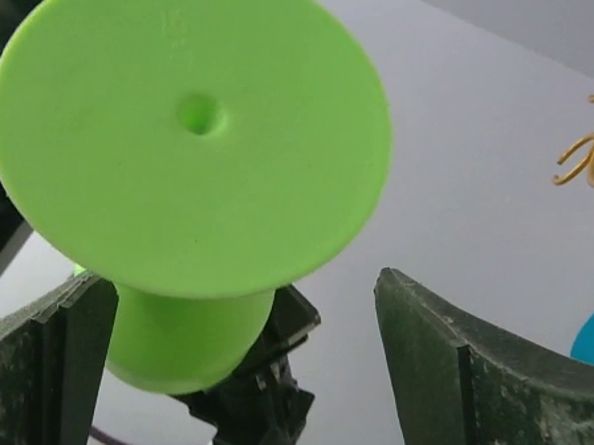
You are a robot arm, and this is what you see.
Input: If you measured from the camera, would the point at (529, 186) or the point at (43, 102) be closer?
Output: the point at (43, 102)
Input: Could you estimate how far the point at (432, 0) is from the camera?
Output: 917 mm
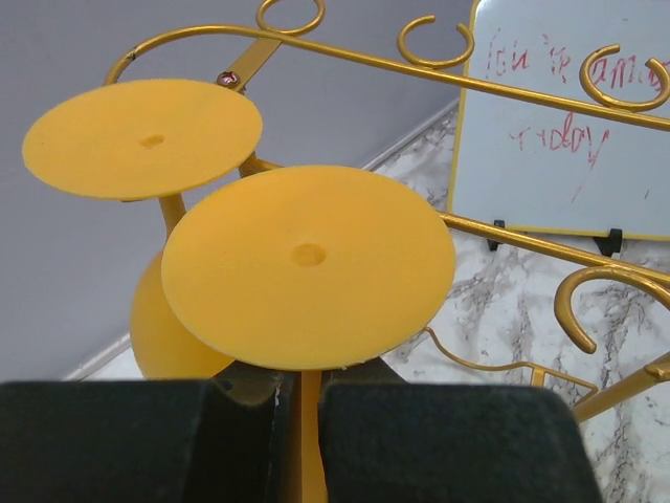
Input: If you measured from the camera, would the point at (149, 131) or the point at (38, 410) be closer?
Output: the point at (38, 410)
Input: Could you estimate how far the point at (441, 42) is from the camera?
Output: 624 mm
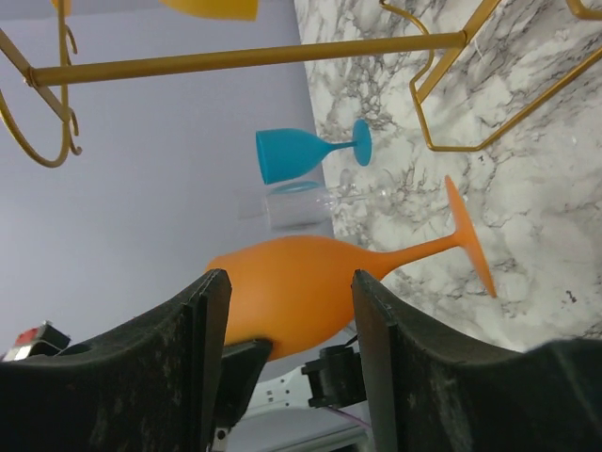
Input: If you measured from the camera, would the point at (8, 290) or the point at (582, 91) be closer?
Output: the point at (582, 91)
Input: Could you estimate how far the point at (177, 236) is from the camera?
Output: 814 mm
